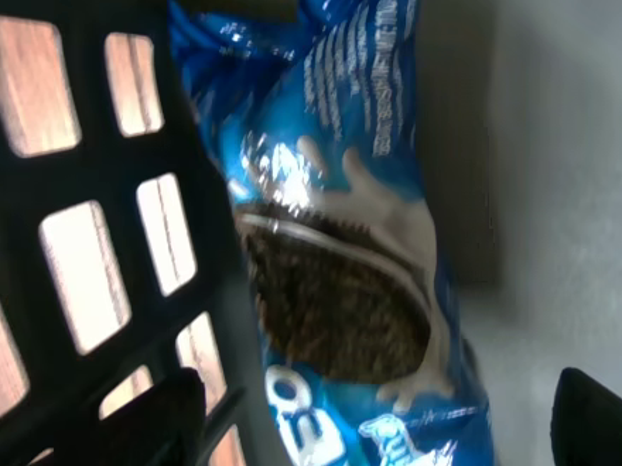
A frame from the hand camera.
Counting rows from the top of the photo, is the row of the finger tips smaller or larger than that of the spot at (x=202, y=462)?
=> The row number is smaller for the finger tips.
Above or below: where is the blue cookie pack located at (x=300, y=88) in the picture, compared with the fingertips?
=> In the picture, the blue cookie pack located at (x=300, y=88) is above the fingertips.
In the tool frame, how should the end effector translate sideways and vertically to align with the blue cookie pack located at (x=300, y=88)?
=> The gripper should go 1.4 cm to the left and 5.7 cm up.
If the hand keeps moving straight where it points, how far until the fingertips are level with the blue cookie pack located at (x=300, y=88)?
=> Estimated 2.7 cm.
